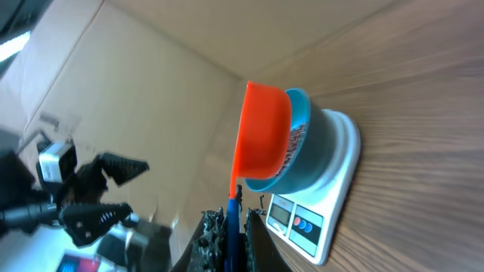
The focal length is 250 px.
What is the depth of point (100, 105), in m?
1.00
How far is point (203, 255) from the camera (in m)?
0.06
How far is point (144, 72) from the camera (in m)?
1.03
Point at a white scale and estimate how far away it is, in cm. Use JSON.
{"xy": [301, 219], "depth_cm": 36.7}
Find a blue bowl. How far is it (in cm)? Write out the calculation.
Pixel: (306, 166)
Endpoints: (276, 194), (316, 106)
Size in pixels = √((316 − 276)² + (194 − 106)²) = 97 px
Physical size ≈ 12.9 cm
Distance = focal length × physical size / size in pixels = 250 × 12.9 / 97 = 33.2 cm
